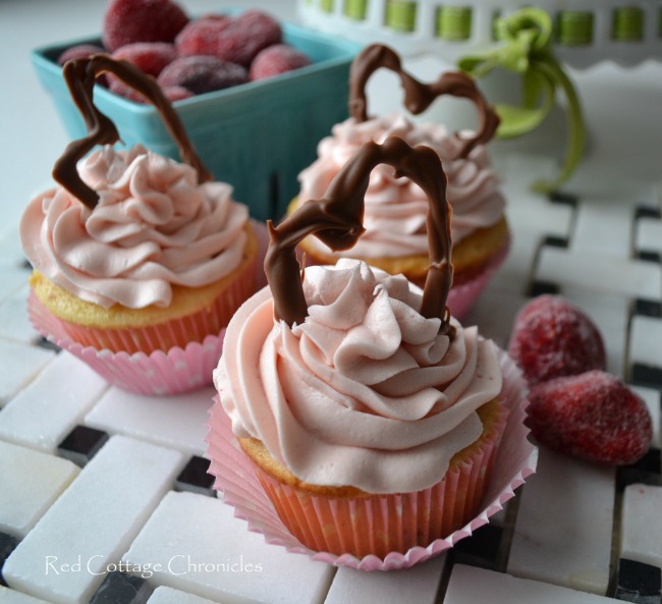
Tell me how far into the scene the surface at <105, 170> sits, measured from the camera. approx. 34.8 centimetres
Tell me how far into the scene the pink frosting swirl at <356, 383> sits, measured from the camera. approx. 28.4 centimetres
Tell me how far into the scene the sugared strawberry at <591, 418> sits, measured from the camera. approx. 32.3 centimetres
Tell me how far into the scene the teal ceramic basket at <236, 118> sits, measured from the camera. approx. 40.9 centimetres
